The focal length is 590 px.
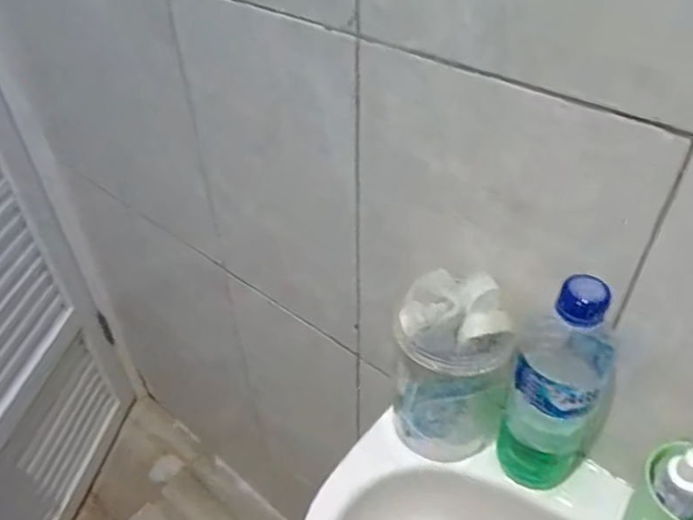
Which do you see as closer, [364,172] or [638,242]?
[638,242]

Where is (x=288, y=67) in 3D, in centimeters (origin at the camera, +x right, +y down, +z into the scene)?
(-5.7, -19.0, 57.9)

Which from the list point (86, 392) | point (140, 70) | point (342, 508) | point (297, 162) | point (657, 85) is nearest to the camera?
point (657, 85)

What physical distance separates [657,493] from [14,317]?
1.122m

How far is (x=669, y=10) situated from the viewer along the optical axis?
328 millimetres

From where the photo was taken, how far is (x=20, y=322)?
1.153 m

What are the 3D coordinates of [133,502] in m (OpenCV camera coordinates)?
(-0.526, 0.600, 1.442)

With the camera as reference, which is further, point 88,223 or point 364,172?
point 88,223

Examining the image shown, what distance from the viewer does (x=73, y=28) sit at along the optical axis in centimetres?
109.0

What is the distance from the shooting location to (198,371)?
1.714 metres

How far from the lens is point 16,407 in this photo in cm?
116.2

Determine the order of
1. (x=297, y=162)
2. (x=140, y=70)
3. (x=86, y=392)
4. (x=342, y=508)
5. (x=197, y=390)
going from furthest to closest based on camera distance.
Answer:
(x=197, y=390) > (x=86, y=392) > (x=140, y=70) > (x=297, y=162) > (x=342, y=508)

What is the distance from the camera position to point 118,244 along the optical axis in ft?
4.508

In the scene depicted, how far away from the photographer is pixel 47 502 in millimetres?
1310

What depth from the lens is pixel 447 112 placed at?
46.0 centimetres

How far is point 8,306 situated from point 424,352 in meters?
0.970

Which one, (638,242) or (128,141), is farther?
(128,141)

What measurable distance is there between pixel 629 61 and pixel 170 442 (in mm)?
1634

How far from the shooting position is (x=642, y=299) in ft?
1.401

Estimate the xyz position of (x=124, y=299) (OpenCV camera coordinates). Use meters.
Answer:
(-0.559, 0.101, 1.466)

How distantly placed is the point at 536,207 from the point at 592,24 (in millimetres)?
136

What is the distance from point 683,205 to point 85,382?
1.376 metres

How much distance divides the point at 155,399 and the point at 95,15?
3.326ft
